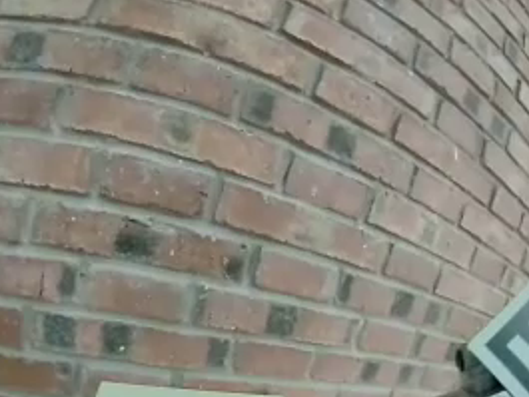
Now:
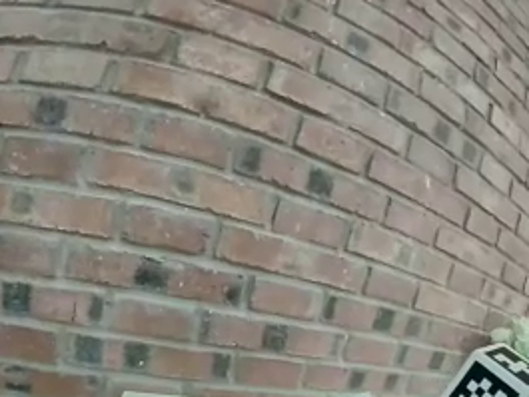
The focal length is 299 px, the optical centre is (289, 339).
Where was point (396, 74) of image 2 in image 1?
[426, 34]
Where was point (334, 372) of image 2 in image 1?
[346, 362]
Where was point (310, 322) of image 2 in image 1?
[323, 304]
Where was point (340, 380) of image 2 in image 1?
[352, 371]
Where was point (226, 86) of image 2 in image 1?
[236, 24]
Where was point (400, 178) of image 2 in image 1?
[428, 146]
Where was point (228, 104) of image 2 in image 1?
[237, 43]
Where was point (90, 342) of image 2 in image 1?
[62, 322]
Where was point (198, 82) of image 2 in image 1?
[203, 17]
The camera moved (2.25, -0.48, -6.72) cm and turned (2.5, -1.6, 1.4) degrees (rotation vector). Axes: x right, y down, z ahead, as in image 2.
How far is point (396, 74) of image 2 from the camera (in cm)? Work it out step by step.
In image 1: (426, 34)
Lens distortion: too large to triangulate
Depth: about 37.7 cm
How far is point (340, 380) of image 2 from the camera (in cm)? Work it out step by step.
In image 1: (352, 371)
Lens distortion: small
Without the rotation = (352, 371) rotated by (-2.5, 1.6, -1.4) degrees = (362, 383)
Disparity in x = 362 - 340 = 22 px
Pixels from centre = 362 - 289 = 73 px
Depth = (focal length * move right - pixels from centre * move ahead) / disparity = (299 * 2.25 - 73 * (-6.72)) / 22 = (672.75 - (-490.56)) / 22 = 1163.31 / 22 = 52.9 cm
